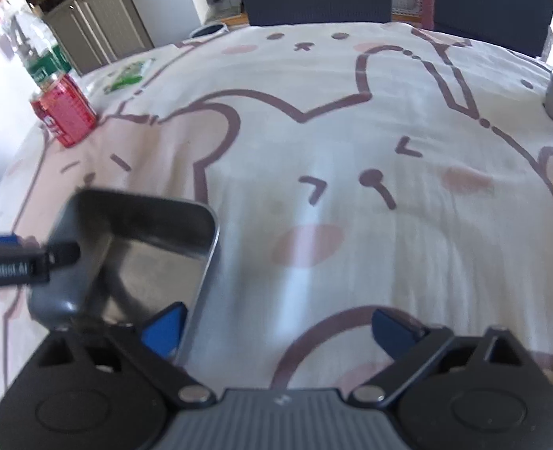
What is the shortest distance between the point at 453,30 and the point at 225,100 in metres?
0.805

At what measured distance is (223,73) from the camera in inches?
12.41

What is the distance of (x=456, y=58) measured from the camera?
27.6cm

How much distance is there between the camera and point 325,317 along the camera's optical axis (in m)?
0.167

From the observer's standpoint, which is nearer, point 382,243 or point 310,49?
point 382,243

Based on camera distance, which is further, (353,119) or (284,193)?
(353,119)

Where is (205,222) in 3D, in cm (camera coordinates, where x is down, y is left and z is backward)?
(-0.2, 4.3, -17.3)

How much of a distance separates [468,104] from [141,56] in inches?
19.19

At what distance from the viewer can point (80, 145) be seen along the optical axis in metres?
0.307

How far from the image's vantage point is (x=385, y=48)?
29.7 centimetres

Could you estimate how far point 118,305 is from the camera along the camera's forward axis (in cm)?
17.5

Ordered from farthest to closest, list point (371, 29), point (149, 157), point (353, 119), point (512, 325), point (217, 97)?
point (371, 29)
point (217, 97)
point (149, 157)
point (353, 119)
point (512, 325)

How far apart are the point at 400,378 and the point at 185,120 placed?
29.0cm

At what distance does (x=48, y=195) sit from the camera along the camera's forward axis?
0.905ft

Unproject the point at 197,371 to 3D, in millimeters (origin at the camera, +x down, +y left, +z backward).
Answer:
(90, 50, -162)

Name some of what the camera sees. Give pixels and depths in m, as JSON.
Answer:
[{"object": "dark rectangular metal dish", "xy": [143, 249], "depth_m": 0.193}, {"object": "red drink can", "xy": [68, 111], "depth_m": 0.276}]

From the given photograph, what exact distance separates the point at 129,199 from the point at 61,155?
25.0 cm

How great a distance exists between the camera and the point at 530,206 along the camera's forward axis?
0.173 m
